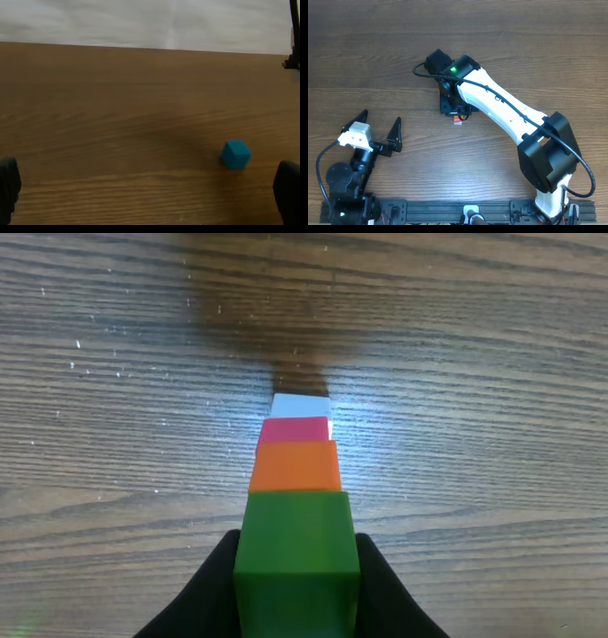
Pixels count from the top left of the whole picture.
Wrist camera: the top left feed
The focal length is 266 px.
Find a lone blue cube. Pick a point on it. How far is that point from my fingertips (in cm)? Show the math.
Where the fingertips would meet: at (144, 176), depth ≈ 9.6 cm
Lone blue cube: at (235, 154), depth ≈ 34.5 cm
Ahead = object depth − fingertip depth = 34.5 − 9.6 = 24.9 cm
Right of the fingertips ≈ 12.0 cm
Down from the fingertips ≈ 6.4 cm
Straight-line distance = √(ahead² + right² + down²) = √(24.9² + 12.0² + 6.4²) = 28.4 cm
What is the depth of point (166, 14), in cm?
64.3
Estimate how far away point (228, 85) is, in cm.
56.6
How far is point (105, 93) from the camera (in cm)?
46.8
